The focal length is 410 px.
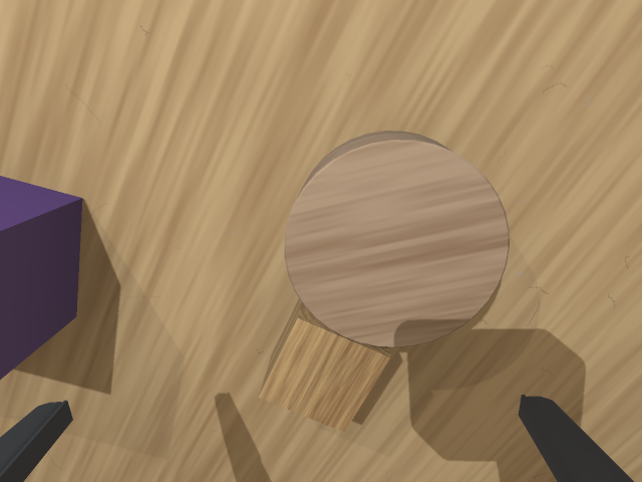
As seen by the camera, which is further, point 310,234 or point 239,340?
point 239,340

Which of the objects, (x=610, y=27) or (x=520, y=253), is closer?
(x=610, y=27)

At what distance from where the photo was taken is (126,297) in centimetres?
14.5

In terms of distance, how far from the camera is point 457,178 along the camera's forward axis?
9.9 centimetres

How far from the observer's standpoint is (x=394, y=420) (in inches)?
6.11

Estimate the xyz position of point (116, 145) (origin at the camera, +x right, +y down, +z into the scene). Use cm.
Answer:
(-6.3, -3.0, 12.6)

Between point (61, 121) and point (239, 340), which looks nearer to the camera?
point (61, 121)

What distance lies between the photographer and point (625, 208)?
122mm

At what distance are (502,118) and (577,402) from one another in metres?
0.106

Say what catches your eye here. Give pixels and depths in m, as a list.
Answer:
- cylinder (395,240): 0.105 m
- block (321,371): 0.123 m

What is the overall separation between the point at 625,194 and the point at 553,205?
0.020 metres

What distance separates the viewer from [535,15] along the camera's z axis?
10.6 centimetres

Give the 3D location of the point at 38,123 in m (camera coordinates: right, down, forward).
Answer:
(-0.087, -0.036, 0.125)

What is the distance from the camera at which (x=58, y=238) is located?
0.411ft

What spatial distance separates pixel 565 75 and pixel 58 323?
0.173 m

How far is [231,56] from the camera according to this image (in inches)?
4.52

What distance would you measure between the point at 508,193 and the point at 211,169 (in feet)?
0.297

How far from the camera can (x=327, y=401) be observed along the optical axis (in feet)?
0.416
